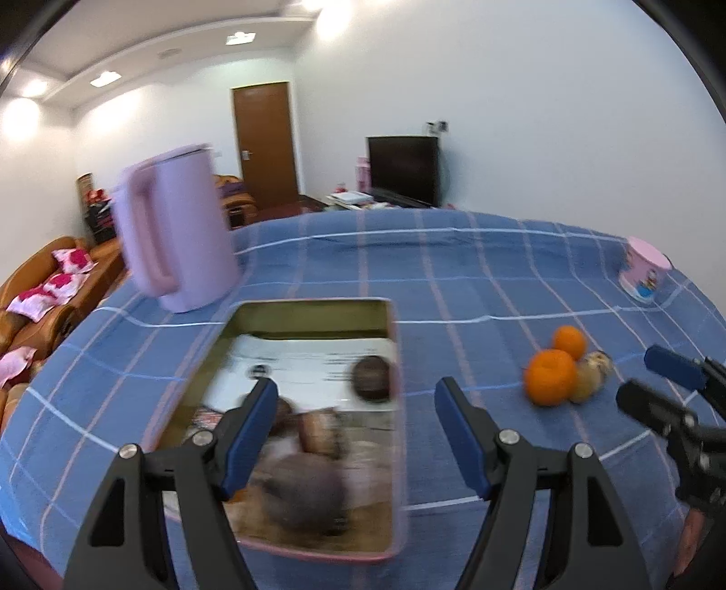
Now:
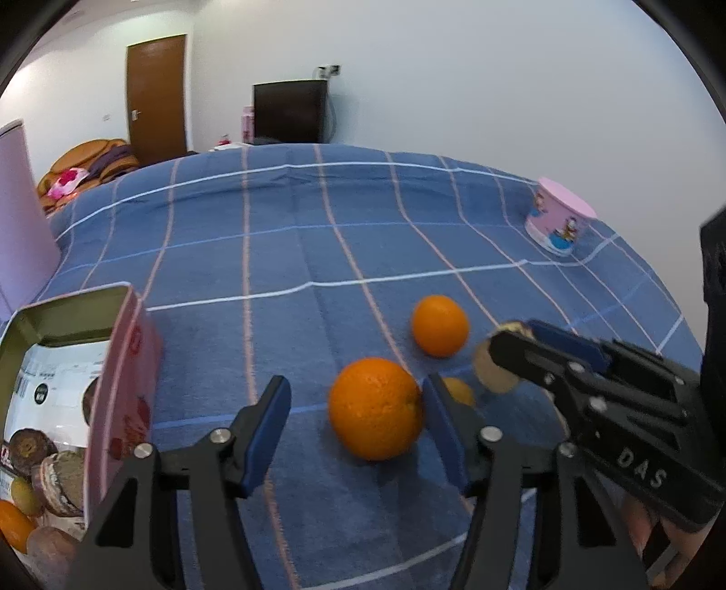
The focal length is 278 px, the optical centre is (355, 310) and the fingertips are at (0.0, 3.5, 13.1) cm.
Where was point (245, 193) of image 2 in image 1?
[422, 247]
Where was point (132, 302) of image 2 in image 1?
[395, 313]
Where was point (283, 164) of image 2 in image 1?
[449, 227]
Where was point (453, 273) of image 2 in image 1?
[572, 316]
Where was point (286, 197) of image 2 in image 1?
[455, 253]
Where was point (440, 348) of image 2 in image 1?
[572, 354]
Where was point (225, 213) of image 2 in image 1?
[406, 260]
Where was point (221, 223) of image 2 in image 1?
[405, 268]
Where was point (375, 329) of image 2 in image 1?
[531, 346]
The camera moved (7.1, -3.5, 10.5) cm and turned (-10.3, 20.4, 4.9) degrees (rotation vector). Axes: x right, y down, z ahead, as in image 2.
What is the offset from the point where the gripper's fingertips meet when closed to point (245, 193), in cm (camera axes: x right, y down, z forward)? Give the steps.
Match in image 1: (422, 247)
Lens distortion: too large to triangulate
Estimated depth ≈ 26.7 cm
Right of the camera ≈ -11.9 cm
Down from the camera ≈ -12.8 cm
From the fingertips = (right, down, depth) − fingertips = (-11.9, -12.8, 26.7) − (0.0, 3.5, 13.1) = (-11.9, -16.3, 13.6) cm
Is that point where the fingertips would close? no
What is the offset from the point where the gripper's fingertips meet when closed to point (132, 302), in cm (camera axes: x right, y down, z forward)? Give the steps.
Match in image 1: (395, 313)
Lens distortion: too large to triangulate
Estimated depth ≈ 11.6 cm
Right of the camera ≈ -12.2 cm
Down from the camera ≈ -0.4 cm
From the fingertips = (right, down, depth) − fingertips = (-12.2, -0.4, 11.6) − (0.0, 3.5, 13.1) = (-12.2, -3.9, -1.5) cm
Is that point where the fingertips would close? no
